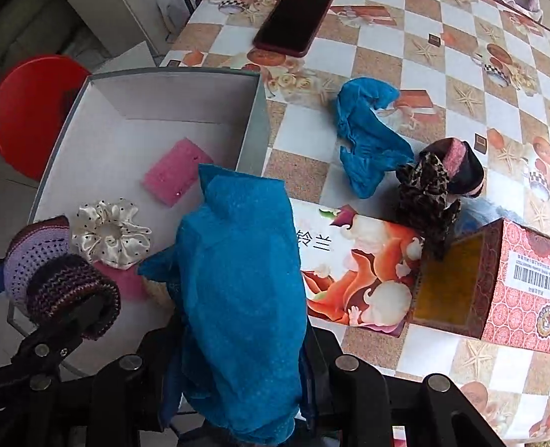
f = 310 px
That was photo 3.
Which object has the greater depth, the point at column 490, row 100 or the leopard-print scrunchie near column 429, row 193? The point at column 490, row 100
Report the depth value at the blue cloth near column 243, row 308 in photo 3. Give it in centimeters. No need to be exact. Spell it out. Eight centimetres
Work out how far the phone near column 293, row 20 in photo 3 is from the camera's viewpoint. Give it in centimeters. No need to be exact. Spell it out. Thirty-eight centimetres
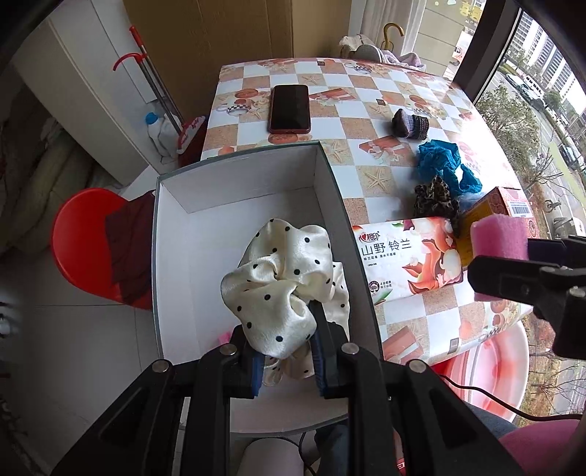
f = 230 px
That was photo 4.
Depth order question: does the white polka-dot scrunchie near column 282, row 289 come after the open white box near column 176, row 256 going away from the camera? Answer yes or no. No
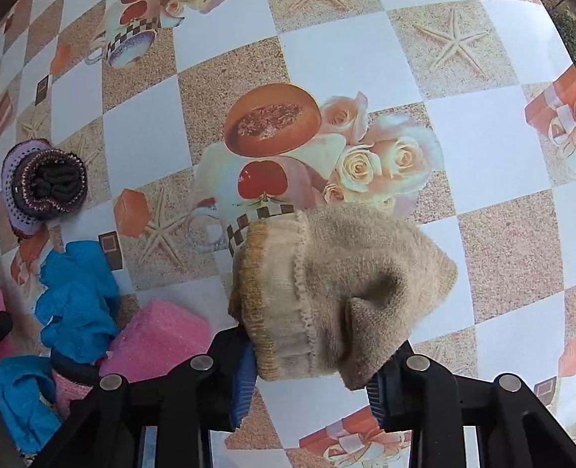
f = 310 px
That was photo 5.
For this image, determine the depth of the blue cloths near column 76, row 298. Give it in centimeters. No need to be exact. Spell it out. Thirteen centimetres
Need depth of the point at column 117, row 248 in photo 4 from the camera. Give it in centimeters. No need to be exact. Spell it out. Fifty-six centimetres
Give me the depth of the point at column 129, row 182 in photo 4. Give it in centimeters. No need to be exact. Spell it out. One hundred one centimetres
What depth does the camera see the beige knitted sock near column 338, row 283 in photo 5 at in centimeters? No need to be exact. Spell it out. Eight centimetres
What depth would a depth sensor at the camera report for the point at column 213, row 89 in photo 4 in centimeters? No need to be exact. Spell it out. Seventy centimetres
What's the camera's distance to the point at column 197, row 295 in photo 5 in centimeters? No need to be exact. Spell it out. Eighteen centimetres
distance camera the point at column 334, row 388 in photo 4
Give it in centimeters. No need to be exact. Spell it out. Seven centimetres
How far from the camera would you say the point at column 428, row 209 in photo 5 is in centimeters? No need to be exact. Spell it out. Fifteen centimetres
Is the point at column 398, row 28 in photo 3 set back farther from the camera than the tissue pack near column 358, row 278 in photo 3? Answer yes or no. Yes
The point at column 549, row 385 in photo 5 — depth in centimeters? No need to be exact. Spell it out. Thirteen centimetres
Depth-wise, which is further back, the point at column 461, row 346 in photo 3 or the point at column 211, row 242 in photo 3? The point at column 461, row 346 in photo 3
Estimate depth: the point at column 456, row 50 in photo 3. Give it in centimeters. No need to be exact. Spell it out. Thirty-six centimetres
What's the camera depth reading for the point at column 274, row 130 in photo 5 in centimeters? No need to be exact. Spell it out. Sixteen centimetres
